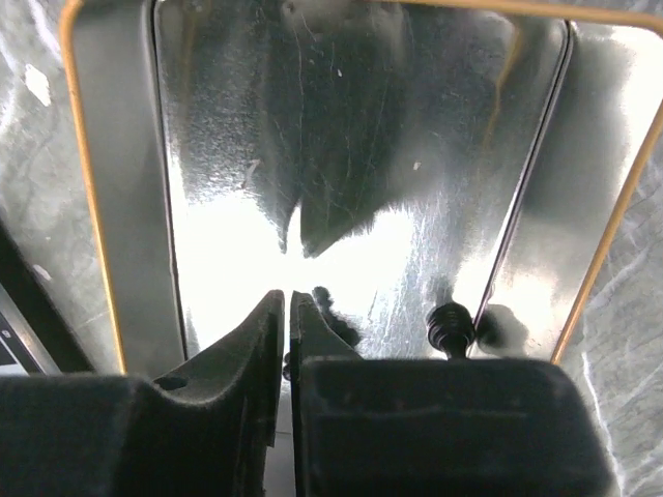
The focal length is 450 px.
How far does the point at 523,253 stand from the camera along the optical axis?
150 millimetres

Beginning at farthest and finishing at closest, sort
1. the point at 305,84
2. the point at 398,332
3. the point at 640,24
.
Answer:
the point at 398,332 → the point at 305,84 → the point at 640,24

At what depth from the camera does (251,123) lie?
137 mm

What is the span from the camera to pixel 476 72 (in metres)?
0.129

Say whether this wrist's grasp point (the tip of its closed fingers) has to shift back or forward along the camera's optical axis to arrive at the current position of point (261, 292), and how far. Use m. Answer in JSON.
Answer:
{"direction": "forward", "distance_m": 0.022}

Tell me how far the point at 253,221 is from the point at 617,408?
0.585 ft

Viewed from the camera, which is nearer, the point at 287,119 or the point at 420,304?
the point at 287,119

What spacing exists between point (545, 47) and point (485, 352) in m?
0.106

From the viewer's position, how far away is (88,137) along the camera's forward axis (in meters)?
0.091

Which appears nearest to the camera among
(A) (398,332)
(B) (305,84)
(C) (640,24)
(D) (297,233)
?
(C) (640,24)

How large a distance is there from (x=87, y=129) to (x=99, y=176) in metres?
0.012

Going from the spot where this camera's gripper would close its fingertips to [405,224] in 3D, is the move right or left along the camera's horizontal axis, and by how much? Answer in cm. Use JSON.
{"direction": "right", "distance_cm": 3.9}

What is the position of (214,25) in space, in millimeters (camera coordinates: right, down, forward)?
(-32, -62, 123)

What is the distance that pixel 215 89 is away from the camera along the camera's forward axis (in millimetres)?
131

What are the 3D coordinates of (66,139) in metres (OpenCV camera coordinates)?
(-0.088, -0.036, 0.143)

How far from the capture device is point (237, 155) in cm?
14.2

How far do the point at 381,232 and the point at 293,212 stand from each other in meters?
0.031

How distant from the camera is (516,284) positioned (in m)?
0.151

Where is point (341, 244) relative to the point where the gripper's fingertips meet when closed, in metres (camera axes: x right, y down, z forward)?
(0.018, -0.019, 0.010)

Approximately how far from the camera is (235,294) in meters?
0.171

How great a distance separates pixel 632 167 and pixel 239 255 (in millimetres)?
117

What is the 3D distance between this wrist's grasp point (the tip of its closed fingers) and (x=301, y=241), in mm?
23

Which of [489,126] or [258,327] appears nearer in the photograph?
[258,327]

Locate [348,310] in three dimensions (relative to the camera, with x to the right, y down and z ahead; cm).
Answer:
(0.6, 2.4, 17.4)

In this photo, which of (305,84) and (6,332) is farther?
(6,332)

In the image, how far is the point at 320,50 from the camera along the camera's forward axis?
126mm

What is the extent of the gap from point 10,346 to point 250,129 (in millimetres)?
133
